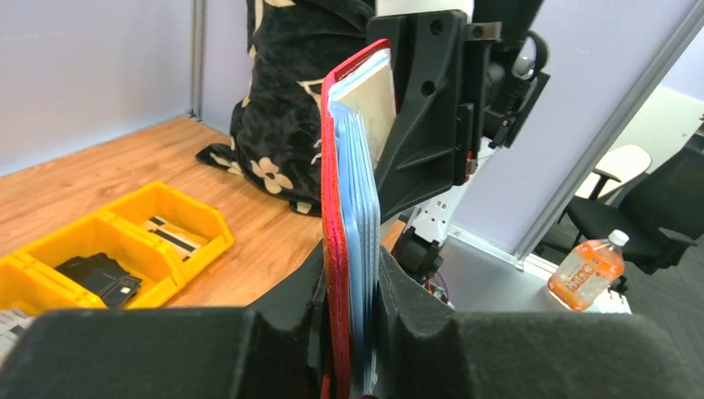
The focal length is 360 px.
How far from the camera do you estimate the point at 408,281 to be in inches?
3.93

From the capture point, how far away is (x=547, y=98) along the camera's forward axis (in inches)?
29.54

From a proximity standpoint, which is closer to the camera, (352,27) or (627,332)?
(627,332)

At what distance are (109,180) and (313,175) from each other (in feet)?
1.386

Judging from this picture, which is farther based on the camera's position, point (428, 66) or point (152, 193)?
point (152, 193)

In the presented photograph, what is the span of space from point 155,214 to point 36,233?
176 mm

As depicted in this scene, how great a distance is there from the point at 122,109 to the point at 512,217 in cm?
99.5

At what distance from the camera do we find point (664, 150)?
320.3 centimetres

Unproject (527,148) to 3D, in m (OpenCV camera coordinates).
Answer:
(0.384, -0.124, 0.810)

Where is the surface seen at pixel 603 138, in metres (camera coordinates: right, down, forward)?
(0.505, -0.133, 0.730)

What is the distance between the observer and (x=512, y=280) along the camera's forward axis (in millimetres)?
856

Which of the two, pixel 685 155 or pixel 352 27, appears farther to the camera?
pixel 685 155

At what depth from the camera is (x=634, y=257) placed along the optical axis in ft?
6.563

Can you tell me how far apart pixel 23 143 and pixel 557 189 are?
112.5 centimetres

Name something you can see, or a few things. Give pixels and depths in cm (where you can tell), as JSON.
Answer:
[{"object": "tan card", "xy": [375, 83], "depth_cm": 16.8}, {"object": "red cover", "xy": [334, 209]}, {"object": "orange bottle", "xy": [584, 266], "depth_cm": 76.7}]

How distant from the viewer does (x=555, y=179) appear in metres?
0.813

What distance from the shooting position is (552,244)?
2497 mm

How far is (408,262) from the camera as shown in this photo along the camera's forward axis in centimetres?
63.8
